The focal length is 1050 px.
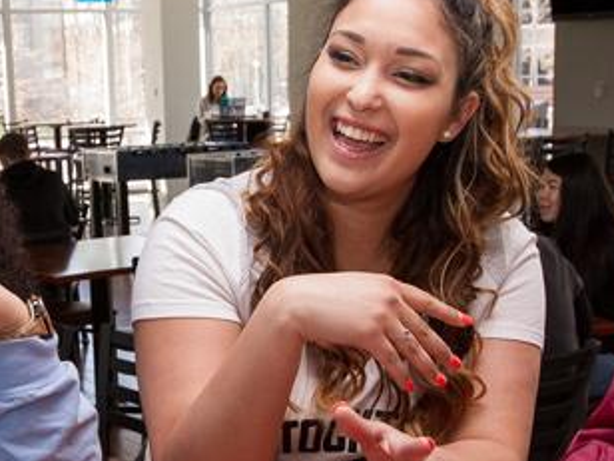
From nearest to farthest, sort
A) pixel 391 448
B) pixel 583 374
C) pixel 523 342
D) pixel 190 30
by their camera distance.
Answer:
pixel 391 448 < pixel 523 342 < pixel 583 374 < pixel 190 30

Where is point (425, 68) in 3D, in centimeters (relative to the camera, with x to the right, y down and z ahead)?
(18, -26, 171)

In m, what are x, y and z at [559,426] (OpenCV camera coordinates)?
(0.60, 0.47, 2.64)

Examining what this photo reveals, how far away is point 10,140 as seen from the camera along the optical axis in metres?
6.03

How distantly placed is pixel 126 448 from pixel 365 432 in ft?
9.76

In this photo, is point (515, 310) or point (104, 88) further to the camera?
point (104, 88)

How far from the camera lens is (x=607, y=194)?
3.76 metres

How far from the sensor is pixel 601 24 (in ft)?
29.5

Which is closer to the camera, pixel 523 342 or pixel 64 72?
pixel 523 342

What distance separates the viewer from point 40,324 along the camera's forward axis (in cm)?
139

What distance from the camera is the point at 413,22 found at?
1.71 metres

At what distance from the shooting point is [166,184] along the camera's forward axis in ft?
35.7

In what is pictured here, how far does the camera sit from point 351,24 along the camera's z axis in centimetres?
173

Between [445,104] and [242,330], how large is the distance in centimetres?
51

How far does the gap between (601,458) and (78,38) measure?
49.1 feet

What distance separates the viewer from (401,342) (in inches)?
52.5

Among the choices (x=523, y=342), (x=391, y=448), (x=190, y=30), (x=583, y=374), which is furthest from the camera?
(x=190, y=30)

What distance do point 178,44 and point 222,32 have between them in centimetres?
124

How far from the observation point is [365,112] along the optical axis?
1686 millimetres

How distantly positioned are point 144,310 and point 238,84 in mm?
13927

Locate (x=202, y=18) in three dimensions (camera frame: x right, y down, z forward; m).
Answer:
(-1.59, -3.19, 15.82)

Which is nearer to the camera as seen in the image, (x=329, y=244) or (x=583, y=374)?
(x=329, y=244)

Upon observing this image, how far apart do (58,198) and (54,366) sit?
4049 mm
